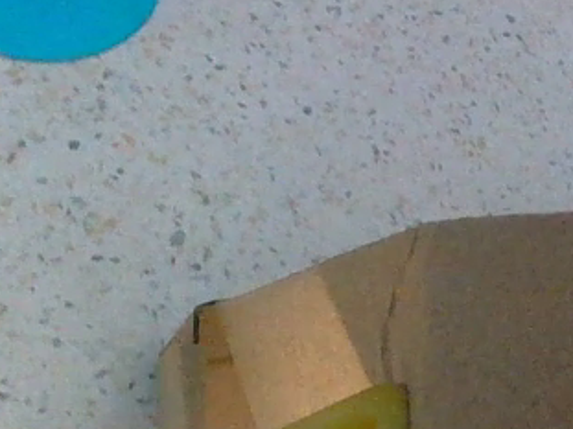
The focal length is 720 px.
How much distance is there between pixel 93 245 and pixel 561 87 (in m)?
0.197

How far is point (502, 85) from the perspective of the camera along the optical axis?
278mm

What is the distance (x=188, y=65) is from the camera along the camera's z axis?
0.767 ft

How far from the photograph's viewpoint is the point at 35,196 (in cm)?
20.7

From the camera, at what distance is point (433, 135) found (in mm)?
259

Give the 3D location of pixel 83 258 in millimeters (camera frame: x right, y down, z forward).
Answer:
(-54, 12, 206)

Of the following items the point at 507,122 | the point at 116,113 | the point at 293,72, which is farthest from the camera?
the point at 507,122

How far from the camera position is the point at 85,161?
21.4 centimetres

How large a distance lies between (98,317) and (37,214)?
32 mm

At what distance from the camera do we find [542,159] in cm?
27.4

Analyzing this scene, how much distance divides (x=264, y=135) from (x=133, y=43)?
49 millimetres

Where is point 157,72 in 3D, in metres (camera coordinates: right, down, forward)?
(-0.039, -0.044, 0.229)

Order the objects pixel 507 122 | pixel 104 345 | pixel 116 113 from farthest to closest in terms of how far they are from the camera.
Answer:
pixel 507 122 → pixel 116 113 → pixel 104 345

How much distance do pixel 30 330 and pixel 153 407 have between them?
0.037 m

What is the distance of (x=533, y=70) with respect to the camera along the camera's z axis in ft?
0.941

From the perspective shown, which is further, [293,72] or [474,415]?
[293,72]

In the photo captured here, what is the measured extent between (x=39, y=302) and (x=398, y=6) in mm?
165

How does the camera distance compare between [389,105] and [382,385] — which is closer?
[382,385]

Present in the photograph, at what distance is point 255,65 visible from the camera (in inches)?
9.52

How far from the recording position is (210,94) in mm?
233

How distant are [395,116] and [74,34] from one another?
10.8 cm

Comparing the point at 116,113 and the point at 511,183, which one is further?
the point at 511,183

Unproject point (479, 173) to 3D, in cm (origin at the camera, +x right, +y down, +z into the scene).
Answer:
(7.2, -1.5, 26.1)
